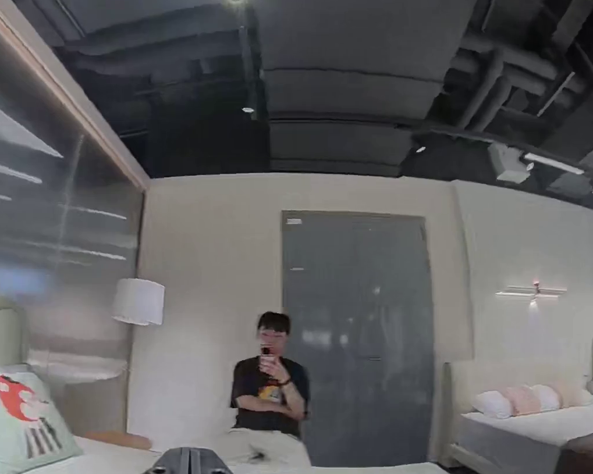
Prompt: the spot at column 91, row 246 or the spot at column 402, row 290 nearer to camera
a. the spot at column 402, row 290 b. the spot at column 91, row 246
Response: b

Prompt: So how far away from us is the spot at column 34, row 284 in this picture?
a. 1.38m b. 0.94m
Response: a

Prompt: How much farther from the camera is the spot at column 317, row 312 than the spot at column 57, row 221?
a. 0.46m b. 0.75m c. 1.21m d. 1.95m
Response: c

